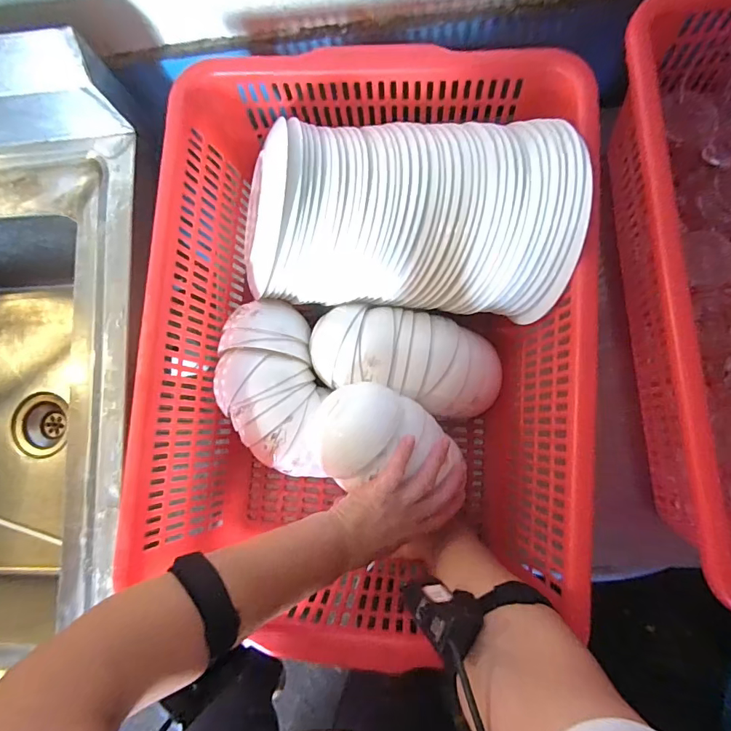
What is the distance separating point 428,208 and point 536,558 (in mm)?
372

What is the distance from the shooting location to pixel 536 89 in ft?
1.561

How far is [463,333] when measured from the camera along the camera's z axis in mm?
534

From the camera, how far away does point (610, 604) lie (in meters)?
1.252

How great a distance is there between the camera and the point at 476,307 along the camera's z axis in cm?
50.8

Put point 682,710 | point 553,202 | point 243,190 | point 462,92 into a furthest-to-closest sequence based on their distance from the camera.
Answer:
1. point 682,710
2. point 243,190
3. point 462,92
4. point 553,202

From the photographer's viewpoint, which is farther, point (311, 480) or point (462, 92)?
point (311, 480)

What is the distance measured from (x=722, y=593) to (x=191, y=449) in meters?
0.526

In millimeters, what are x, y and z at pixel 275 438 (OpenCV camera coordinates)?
(-102, 82, 515)

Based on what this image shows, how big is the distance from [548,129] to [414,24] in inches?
8.31

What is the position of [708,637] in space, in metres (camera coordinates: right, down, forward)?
(0.823, 0.654, 1.102)

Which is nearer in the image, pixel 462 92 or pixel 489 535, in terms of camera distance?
pixel 462 92

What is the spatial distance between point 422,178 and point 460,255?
0.086 m

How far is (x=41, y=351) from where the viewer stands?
81.7 centimetres

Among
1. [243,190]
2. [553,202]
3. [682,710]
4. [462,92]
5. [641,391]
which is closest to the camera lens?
[553,202]

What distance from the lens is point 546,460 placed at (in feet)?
1.529

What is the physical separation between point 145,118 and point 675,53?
1.990 feet

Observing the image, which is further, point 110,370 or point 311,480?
point 311,480

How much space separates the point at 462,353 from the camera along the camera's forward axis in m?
0.517

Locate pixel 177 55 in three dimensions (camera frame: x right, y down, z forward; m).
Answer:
(-0.229, -0.379, 0.563)

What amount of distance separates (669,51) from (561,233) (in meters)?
0.268

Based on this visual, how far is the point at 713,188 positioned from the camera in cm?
51.5

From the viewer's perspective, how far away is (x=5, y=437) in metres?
0.793
